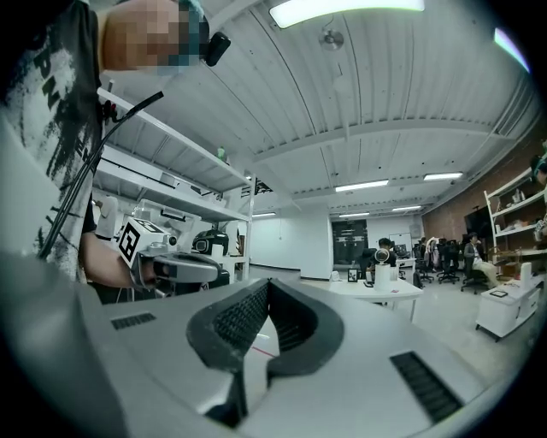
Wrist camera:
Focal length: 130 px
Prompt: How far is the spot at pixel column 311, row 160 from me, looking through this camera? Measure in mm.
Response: 2552 mm

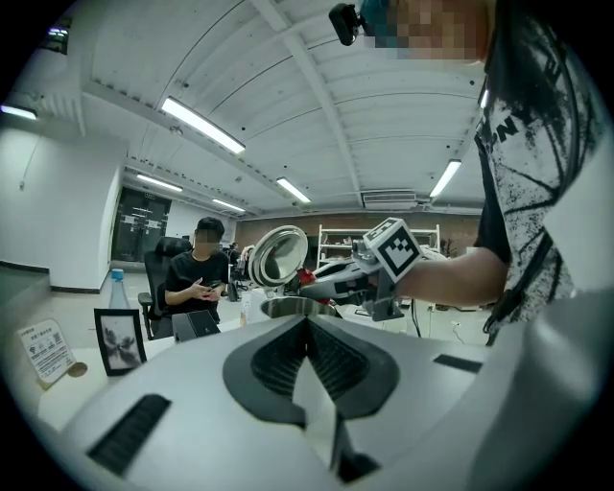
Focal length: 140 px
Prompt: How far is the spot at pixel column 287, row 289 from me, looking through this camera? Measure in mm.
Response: 3801 mm

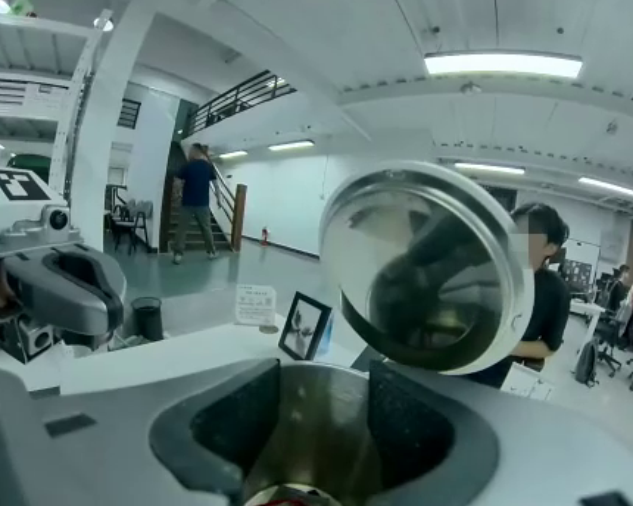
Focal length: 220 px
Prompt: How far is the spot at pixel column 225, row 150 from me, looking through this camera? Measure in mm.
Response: 5779 mm

